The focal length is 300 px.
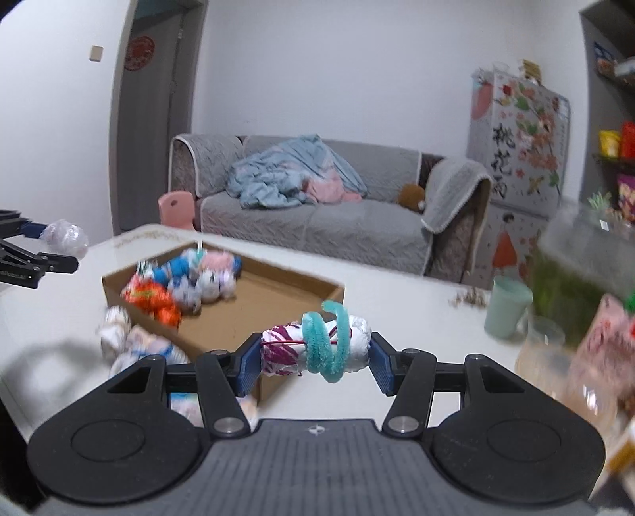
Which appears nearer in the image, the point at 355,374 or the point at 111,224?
the point at 355,374

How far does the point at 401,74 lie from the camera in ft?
5.04

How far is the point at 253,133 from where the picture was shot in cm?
190.3

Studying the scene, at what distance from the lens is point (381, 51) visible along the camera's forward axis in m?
1.50

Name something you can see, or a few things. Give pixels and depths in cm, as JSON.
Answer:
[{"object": "green cup", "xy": [506, 312], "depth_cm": 39.4}, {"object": "white table", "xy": [417, 310], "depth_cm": 48.6}, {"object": "teal pipe cleaner", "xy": [318, 345], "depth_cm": 12.3}, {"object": "grey sofa", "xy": [318, 214], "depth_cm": 137.2}, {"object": "box", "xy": [278, 289], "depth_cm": 49.1}]

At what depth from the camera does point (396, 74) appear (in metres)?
1.55

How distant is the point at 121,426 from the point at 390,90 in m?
2.03

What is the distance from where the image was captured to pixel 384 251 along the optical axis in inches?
50.02

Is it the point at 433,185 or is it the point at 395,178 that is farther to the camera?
the point at 395,178

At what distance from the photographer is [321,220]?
132.5 cm

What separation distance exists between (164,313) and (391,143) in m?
1.76

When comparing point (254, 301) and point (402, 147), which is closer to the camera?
point (254, 301)

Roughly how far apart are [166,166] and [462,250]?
209.8 cm

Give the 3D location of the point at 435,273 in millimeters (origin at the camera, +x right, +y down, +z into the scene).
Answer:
(554, 5, 1282)

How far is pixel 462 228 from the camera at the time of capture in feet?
3.87

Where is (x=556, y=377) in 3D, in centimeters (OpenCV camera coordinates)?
(25.6, 11.1, 21.9)

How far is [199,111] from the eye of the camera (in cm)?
192.6

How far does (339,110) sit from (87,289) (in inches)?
70.25
